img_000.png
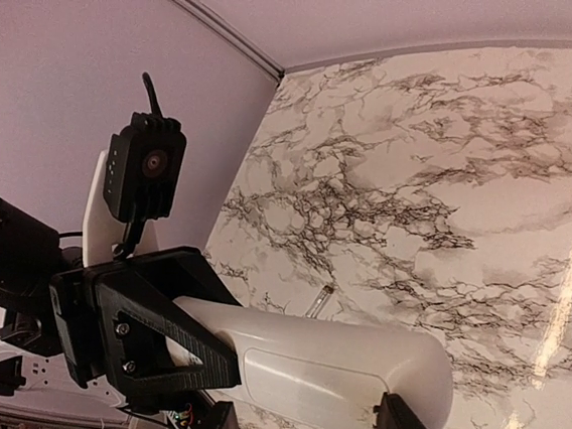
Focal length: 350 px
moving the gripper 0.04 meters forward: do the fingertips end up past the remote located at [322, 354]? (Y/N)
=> Y
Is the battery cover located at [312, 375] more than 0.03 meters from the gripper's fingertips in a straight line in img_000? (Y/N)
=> N
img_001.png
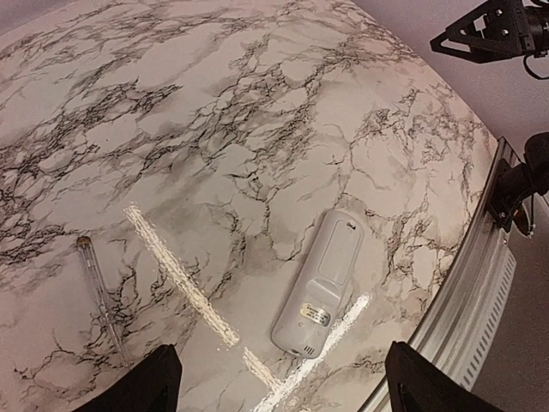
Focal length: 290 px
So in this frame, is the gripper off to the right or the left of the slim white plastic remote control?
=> left
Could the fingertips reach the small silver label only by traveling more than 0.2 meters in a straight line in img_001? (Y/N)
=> N
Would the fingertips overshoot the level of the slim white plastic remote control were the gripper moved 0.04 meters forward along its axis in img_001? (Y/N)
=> N
